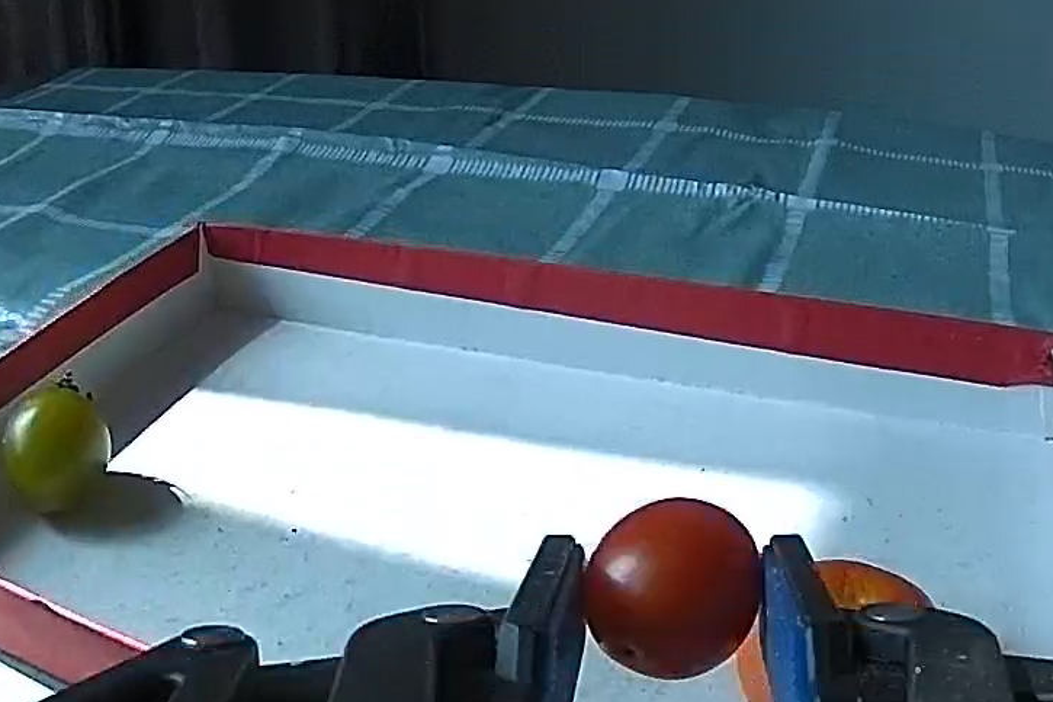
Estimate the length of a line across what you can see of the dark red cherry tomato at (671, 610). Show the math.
Real span ≈ 2.2 cm
Endpoints: (671, 499), (671, 680)
Span in pixels = 680 - 499 = 181 px
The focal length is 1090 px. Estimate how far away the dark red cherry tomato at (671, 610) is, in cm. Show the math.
Depth = focal length × real span / span in pixels = 1090 × 2.2 / 181 = 13.2 cm
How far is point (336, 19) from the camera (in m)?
1.30
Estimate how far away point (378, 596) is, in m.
0.26
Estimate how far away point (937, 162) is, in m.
0.57
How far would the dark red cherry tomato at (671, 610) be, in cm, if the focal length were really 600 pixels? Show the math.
Depth = focal length × real span / span in pixels = 600 × 2.2 / 181 = 7.3 cm
